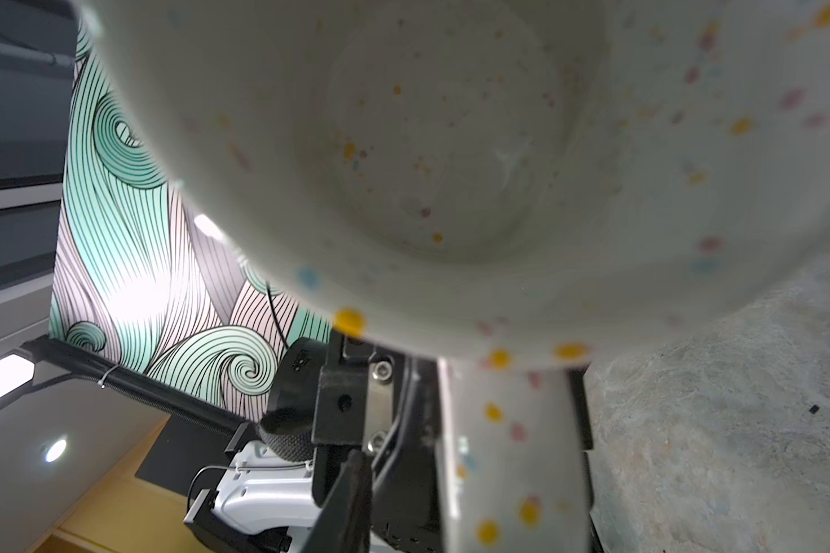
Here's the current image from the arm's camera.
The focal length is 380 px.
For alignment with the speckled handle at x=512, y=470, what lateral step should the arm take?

13 mm to the right, more or less.

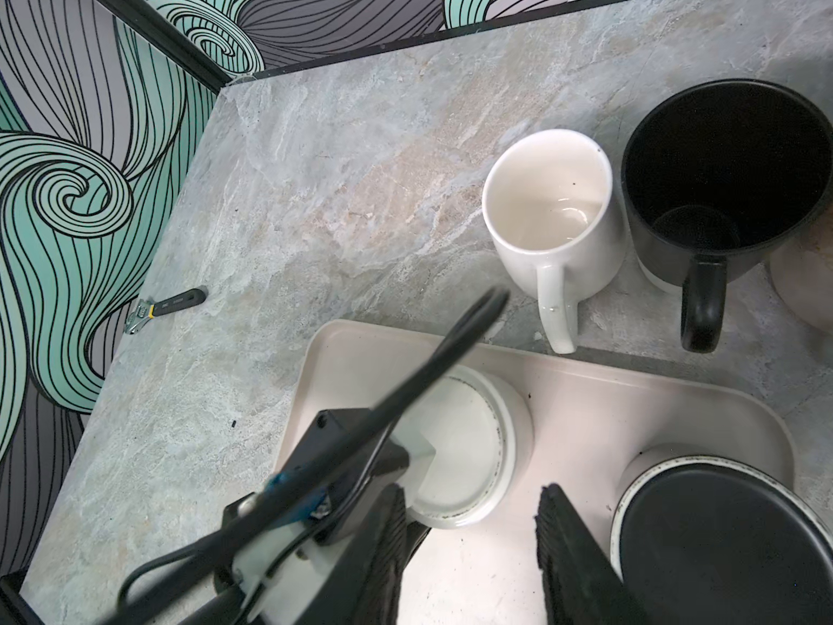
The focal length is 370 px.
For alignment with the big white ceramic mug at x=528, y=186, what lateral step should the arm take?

47 mm to the right, more or less.

